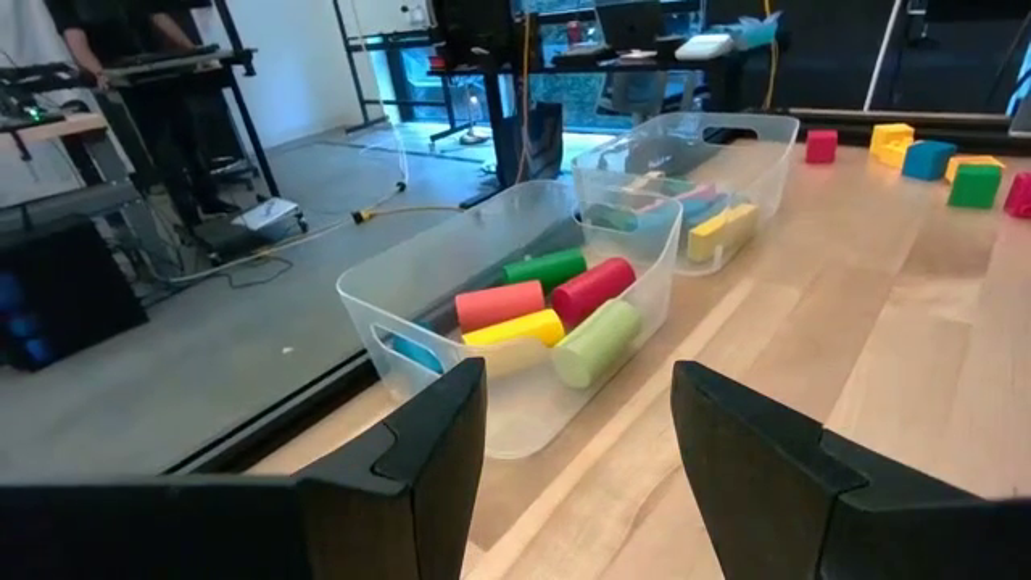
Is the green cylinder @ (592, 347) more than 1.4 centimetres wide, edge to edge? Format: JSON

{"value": true}

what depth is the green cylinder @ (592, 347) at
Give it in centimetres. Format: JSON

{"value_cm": 30.4}

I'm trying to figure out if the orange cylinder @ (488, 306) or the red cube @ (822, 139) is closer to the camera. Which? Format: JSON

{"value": "orange cylinder"}

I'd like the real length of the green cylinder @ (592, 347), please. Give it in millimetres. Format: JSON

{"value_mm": 64}

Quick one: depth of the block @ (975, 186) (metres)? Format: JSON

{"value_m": 0.449}

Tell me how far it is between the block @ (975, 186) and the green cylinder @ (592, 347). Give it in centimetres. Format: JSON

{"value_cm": 40.3}

